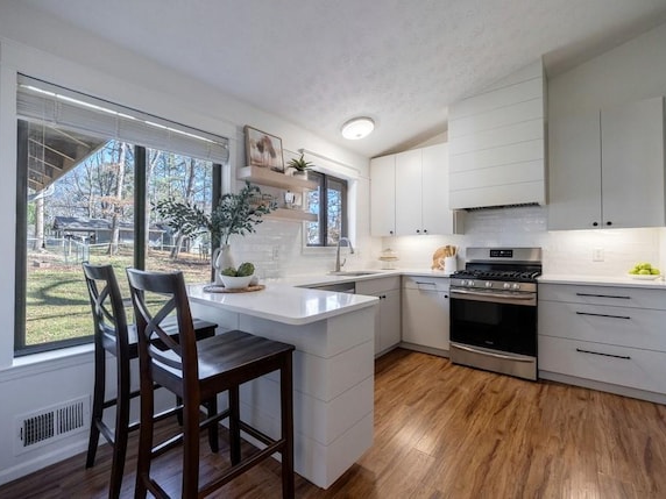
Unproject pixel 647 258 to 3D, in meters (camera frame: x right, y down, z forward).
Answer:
(2.79, 0.08, 2.71)

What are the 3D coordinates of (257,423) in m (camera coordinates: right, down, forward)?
(-0.42, 0.99, 1.81)

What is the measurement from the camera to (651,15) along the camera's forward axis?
8.25 ft

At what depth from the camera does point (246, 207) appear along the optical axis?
6.75ft

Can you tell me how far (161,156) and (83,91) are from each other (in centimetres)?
54

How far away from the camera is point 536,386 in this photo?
2.60m

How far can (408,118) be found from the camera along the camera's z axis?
3425 millimetres

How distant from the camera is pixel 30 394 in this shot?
1669 millimetres

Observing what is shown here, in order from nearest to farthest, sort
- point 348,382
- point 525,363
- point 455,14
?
point 348,382 → point 455,14 → point 525,363

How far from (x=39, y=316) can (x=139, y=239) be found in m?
0.66

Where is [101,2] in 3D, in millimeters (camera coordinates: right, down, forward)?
(-1196, -1281, 1684)

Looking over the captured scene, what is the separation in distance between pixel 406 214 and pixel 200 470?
3.08 meters

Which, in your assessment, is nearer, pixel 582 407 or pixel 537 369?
pixel 582 407

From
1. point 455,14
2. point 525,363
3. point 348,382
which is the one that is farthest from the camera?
point 525,363

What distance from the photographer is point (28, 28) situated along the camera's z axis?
1.65 meters

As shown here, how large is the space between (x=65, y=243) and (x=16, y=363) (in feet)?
2.14

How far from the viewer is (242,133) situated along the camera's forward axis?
2.63 m

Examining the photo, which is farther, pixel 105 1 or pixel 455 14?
pixel 455 14

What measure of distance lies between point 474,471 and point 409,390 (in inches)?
37.0

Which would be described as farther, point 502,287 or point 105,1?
point 502,287

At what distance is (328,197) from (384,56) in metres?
1.61

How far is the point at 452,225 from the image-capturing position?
3.45 meters

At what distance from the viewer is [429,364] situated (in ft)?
10.1
